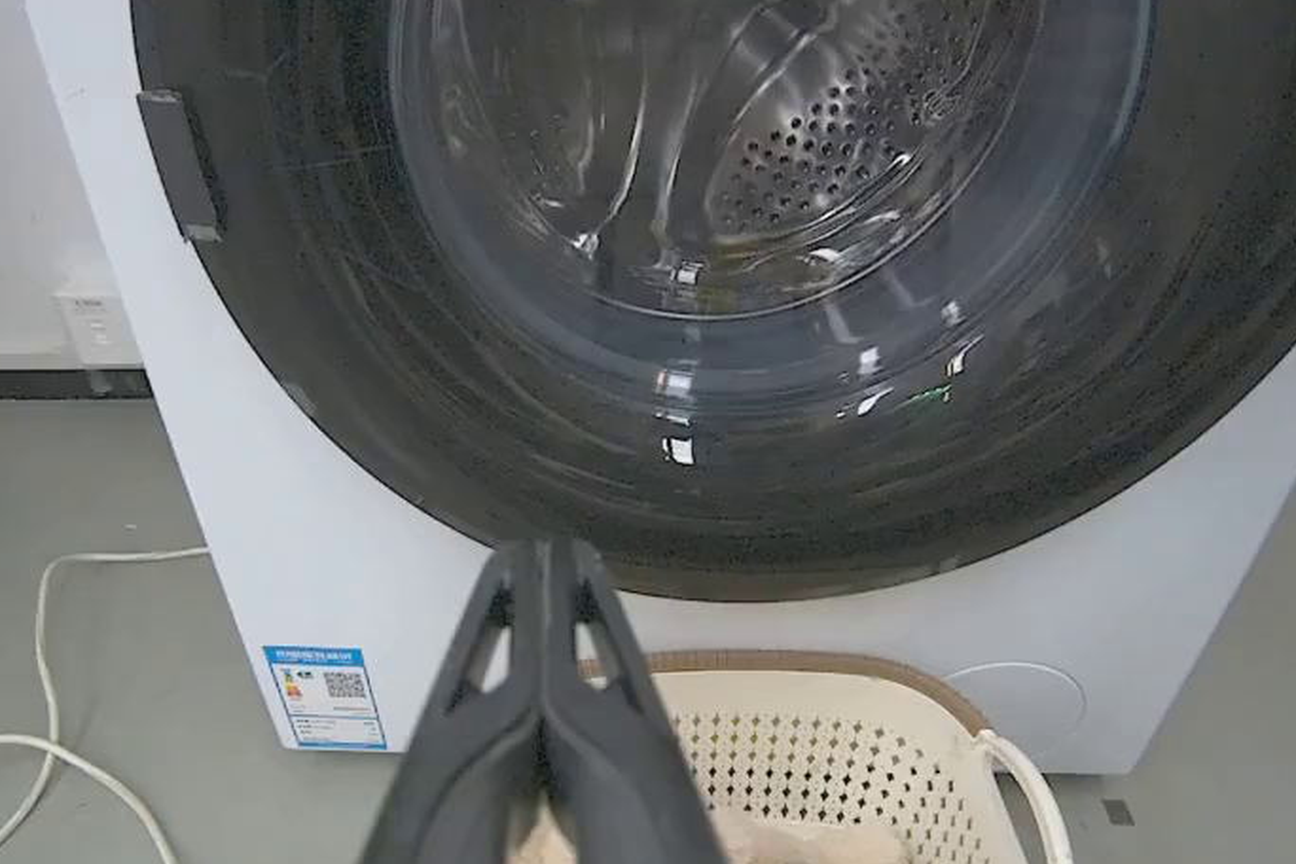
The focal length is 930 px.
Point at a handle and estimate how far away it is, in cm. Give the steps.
Position in the image: (179, 163)
Endpoints: (156, 89), (210, 240)
Apparent size = sqrt((210 - 156)^2 + (240 - 89)^2) = 160 px
True size ≈ 6.1 cm
Distance from the camera = focal length * true size / apparent size = 930 * 6.1 / 160 = 35.5 cm
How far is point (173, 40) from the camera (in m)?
0.36
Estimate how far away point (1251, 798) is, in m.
0.65
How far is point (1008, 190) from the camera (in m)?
0.42
